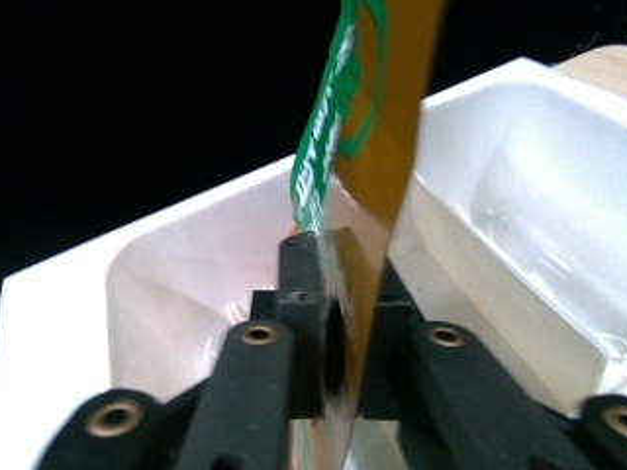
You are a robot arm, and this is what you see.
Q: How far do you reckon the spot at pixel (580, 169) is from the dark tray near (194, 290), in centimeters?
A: I can't tell, because I don't see any dark tray.
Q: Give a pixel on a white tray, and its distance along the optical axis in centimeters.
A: (165, 265), 21.2 cm
